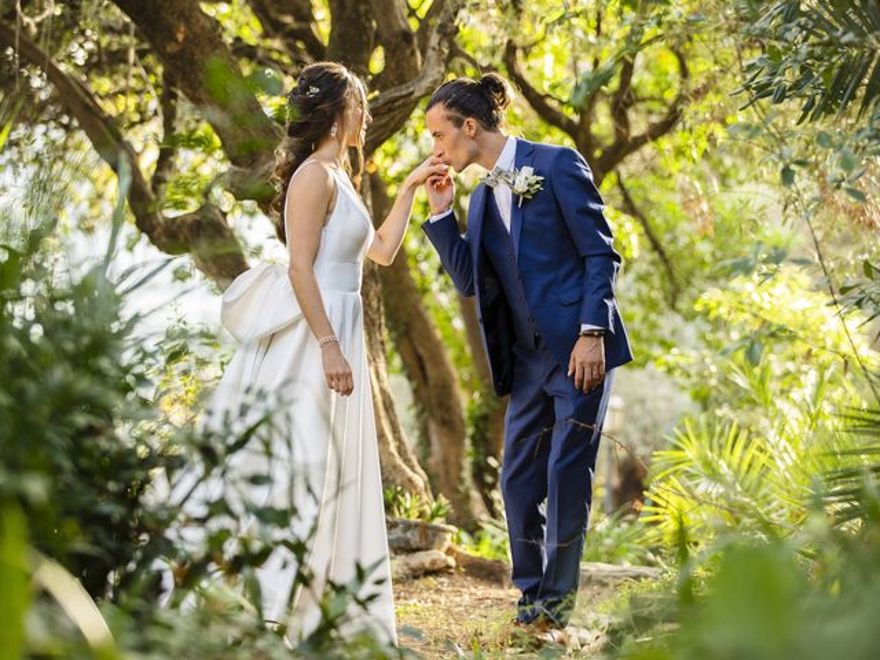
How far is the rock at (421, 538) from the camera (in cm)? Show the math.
Edge pixels: (386, 527), (455, 532)
True span ≈ 37.4 cm
Span in the image = sqrt((455 - 386)^2 + (532 - 527)^2) = 69 px
Focal length ≈ 1170 px
Depth = focal length * true span / span in the image = 1170 * 37.4 / 69 = 634.2 cm
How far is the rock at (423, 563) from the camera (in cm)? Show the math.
Edge pixels: (391, 569), (454, 558)
True span ≈ 34.4 cm
Span in the image = sqrt((454 - 391)^2 + (569 - 558)^2) = 64 px
Depth = focal length * true span / span in the image = 1170 * 34.4 / 64 = 628.9 cm
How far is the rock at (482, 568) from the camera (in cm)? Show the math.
Edge pixels: (446, 552), (510, 572)
True span ≈ 37.8 cm
Span in the image = sqrt((510 - 446)^2 + (572 - 552)^2) = 67 px
Depth = focal length * true span / span in the image = 1170 * 37.8 / 67 = 660.1 cm
